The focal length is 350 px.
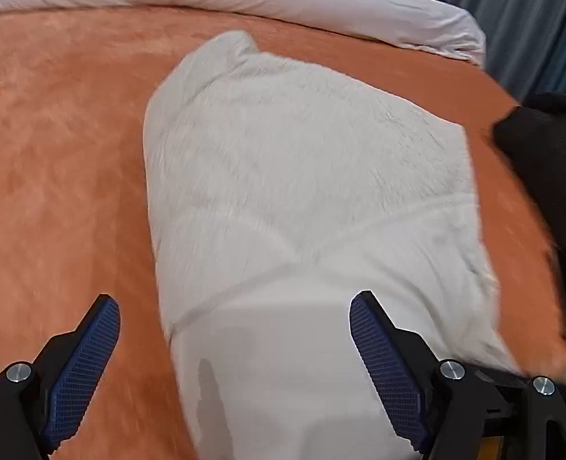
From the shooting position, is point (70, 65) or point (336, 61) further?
point (336, 61)

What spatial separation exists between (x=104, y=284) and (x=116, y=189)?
124 millimetres

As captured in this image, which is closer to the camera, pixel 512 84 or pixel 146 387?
pixel 146 387

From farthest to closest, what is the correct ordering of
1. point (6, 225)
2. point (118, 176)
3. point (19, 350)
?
1. point (118, 176)
2. point (6, 225)
3. point (19, 350)

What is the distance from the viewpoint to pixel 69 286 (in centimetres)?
27.2

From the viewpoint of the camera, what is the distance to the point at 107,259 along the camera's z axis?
30.1cm

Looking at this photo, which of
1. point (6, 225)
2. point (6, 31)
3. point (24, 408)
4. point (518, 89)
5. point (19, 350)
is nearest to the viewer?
point (24, 408)

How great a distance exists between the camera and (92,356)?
0.087m

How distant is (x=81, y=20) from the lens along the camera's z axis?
688mm

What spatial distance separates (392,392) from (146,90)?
0.555 m

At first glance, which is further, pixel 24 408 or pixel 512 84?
pixel 512 84

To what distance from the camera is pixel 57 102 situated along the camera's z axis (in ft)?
1.453

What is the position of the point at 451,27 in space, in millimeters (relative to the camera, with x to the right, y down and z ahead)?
(655, -729, 1060)

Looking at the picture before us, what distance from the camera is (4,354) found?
0.689 ft

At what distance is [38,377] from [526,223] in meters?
0.651

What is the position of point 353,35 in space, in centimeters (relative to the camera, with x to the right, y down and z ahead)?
(23.1, -58.0, 94.7)

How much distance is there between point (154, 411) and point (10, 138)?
407 millimetres

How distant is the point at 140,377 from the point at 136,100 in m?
0.413

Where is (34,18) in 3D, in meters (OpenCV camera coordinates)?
(-0.679, -0.593, 0.677)

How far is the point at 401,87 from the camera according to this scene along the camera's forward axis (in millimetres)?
747

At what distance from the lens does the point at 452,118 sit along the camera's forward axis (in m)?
0.700

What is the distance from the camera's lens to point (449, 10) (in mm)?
1057

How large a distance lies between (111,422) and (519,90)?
6.218 feet
